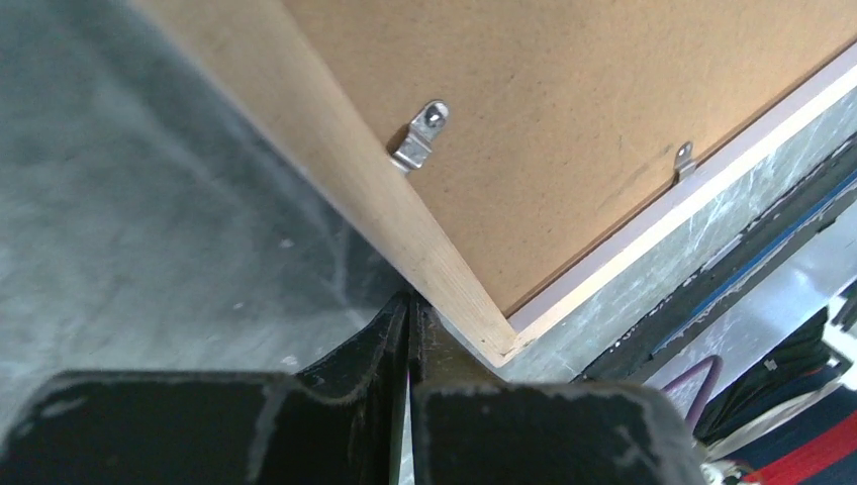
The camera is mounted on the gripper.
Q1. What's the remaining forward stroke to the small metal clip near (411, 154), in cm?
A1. 0.6

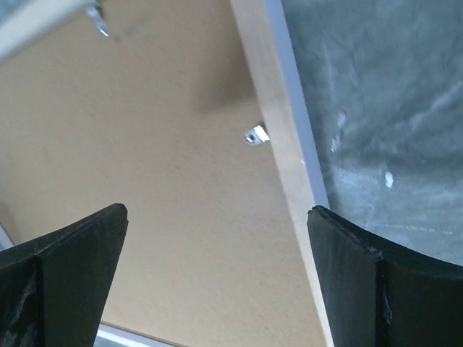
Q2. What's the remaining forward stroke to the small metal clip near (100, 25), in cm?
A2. 11.9

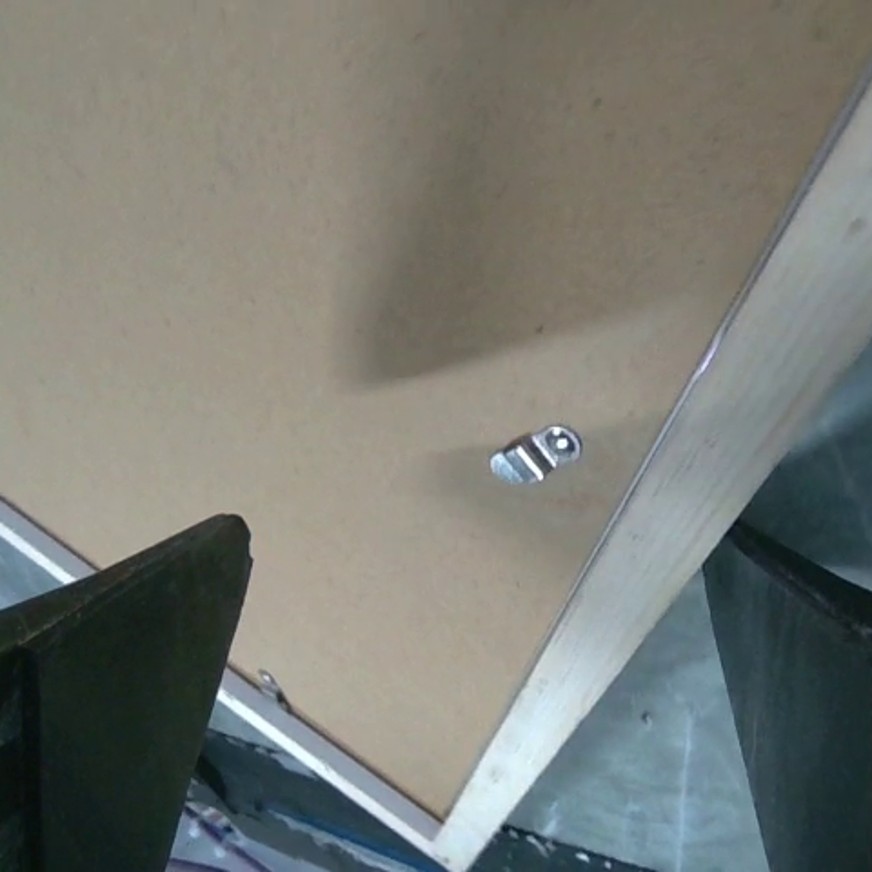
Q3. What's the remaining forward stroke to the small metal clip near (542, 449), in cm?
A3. 1.3

